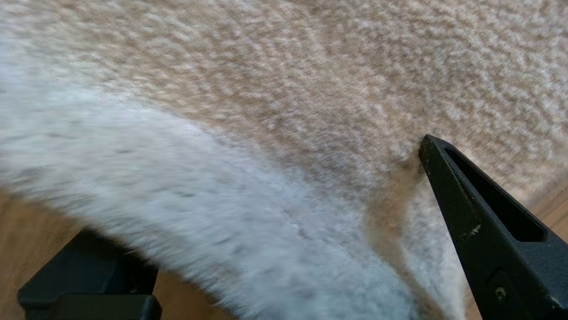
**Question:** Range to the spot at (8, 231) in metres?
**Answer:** 0.155 metres.

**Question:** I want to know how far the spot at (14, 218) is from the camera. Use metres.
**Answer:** 0.153 metres.

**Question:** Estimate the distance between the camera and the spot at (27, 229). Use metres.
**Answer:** 0.155 metres.

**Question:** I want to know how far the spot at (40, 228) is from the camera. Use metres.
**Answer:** 0.156 metres.

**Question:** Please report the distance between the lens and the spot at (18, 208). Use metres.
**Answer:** 0.151 metres.

